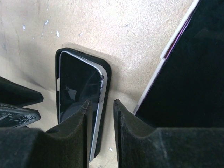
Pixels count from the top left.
How much left-right adjustment before the fingers are lined up with the case near <107, 77>? Report lengths in cm.
Right: 0.5 cm
How far in front of the end effector tip, along its axis, is the case near <107, 77>? Report lengths in cm.
Around 2.3 cm
